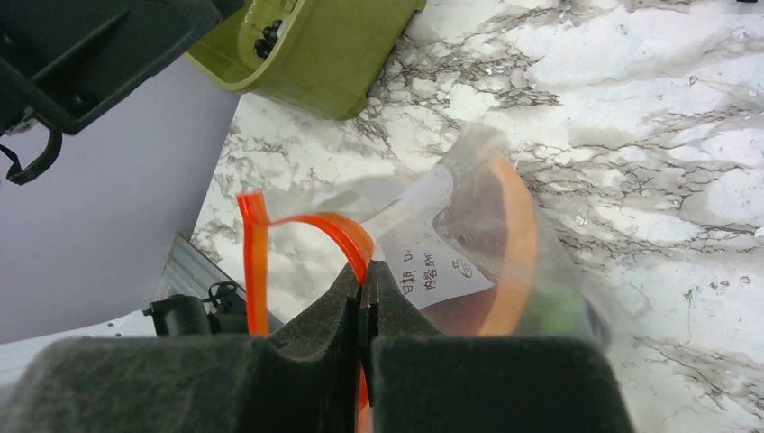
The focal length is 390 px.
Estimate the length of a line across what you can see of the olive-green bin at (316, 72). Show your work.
Real span ≈ 26.7 cm
Edge pixels: (191, 59), (385, 59)
Span in the image = 385 - 191 = 194 px
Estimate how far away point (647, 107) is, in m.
0.34
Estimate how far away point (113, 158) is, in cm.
63.0
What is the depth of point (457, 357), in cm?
3.3
